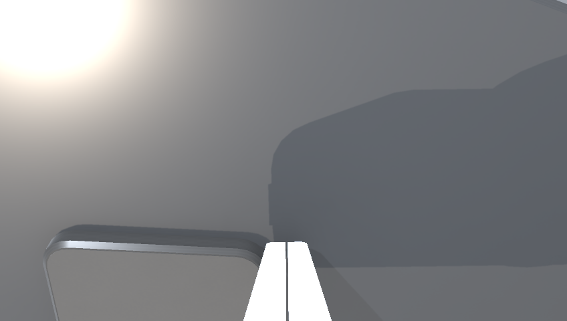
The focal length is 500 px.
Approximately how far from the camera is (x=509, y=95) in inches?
5.35

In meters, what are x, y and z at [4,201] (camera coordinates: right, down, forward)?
(-0.085, 0.013, 0.153)

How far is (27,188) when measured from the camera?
0.150 m

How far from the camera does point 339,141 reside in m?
0.143

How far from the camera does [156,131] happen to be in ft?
0.462

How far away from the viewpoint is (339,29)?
126 mm

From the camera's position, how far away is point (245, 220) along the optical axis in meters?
0.157

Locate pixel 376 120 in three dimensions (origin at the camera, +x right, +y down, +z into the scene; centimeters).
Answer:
(2.6, -1.1, 13.9)

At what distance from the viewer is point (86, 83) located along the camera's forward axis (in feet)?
0.437

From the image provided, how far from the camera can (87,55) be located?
0.424ft

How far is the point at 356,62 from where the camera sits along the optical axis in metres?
0.131

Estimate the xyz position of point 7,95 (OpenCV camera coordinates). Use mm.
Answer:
(-74, -17, 135)
